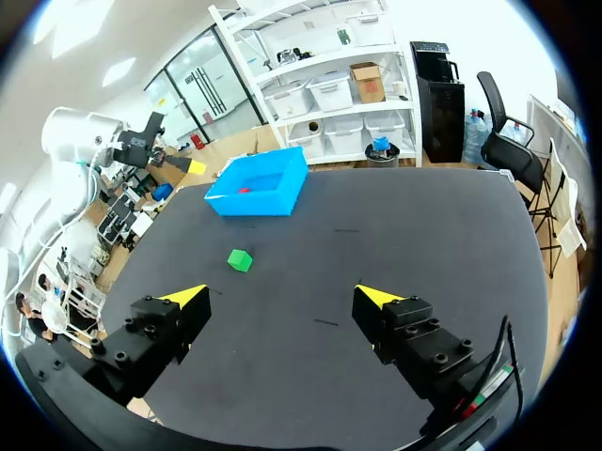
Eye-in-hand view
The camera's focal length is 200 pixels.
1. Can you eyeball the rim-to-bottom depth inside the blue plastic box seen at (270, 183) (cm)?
6.9 cm.
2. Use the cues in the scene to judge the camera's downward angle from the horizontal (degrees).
45 degrees.
